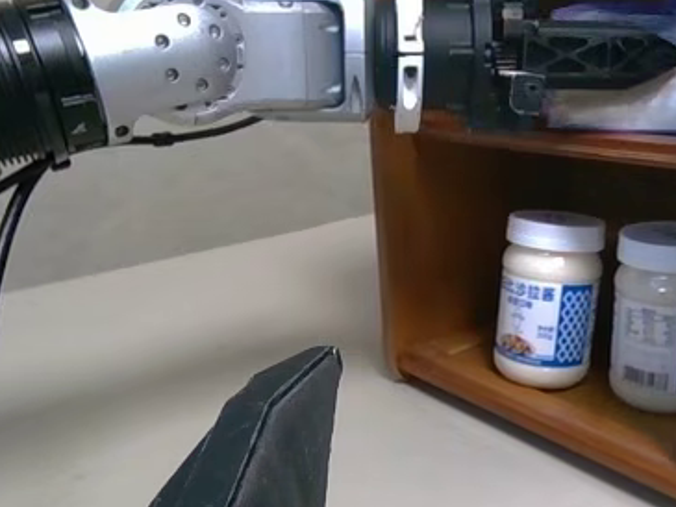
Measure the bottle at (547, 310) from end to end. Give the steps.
True span ≈ 9.9 cm
Edge pixels: (539, 388), (558, 211)
Span in pixels = √((558 − 539)² + (388 − 211)²) = 178 px
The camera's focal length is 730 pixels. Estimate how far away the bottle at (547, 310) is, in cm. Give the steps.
Depth = focal length × true span ÷ span in pixels = 730 × 9.9 ÷ 178 = 40.6 cm
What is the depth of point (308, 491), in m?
0.091
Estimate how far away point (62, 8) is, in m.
0.253
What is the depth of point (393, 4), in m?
0.300
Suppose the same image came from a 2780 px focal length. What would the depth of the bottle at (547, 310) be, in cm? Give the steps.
Depth = focal length × true span ÷ span in pixels = 2780 × 9.9 ÷ 178 = 154.6 cm
